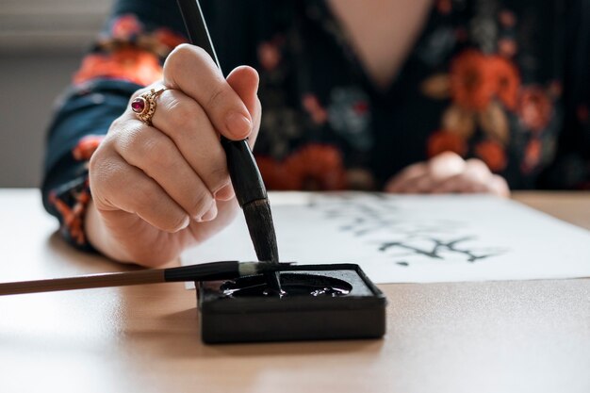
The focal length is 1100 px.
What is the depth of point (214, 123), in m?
0.595
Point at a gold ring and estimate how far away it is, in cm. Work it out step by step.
Pixel: (146, 105)
Edge pixels: (139, 118), (155, 89)
Apparent span = √((155 − 139)² + (118 − 89)²) = 33 px
True span ≈ 1.9 cm
Distance = focal length × true span ÷ apparent span = 1100 × 1.9 ÷ 33 = 63.3 cm
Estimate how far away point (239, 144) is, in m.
0.588
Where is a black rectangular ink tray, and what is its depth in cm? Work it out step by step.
Pixel: (295, 307)
Edge pixels: (199, 311), (385, 302)
Apparent span = √((385 − 199)² + (311 − 302)²) = 186 px
True span ≈ 8.6 cm
Distance = focal length × true span ÷ apparent span = 1100 × 8.6 ÷ 186 = 50.9 cm
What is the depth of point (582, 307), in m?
0.559
